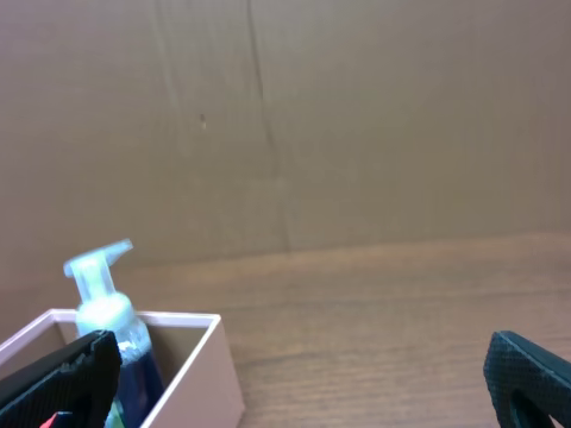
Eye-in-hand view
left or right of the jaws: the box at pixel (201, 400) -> left
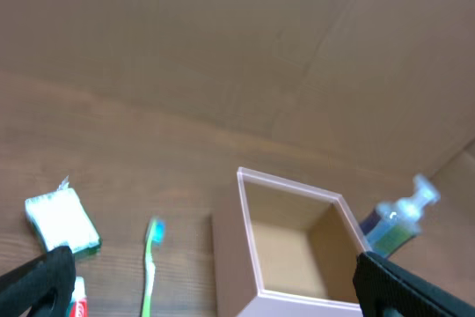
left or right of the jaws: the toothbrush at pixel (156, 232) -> left
